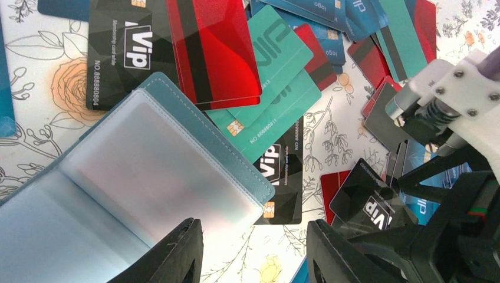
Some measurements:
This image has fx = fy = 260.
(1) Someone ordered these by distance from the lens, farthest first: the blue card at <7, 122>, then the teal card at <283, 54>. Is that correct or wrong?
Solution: wrong
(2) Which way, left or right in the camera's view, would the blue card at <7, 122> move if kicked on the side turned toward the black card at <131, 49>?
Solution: left
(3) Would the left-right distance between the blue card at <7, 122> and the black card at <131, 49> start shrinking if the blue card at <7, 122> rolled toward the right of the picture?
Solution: yes
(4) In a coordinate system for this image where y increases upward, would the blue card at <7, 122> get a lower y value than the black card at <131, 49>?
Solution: yes
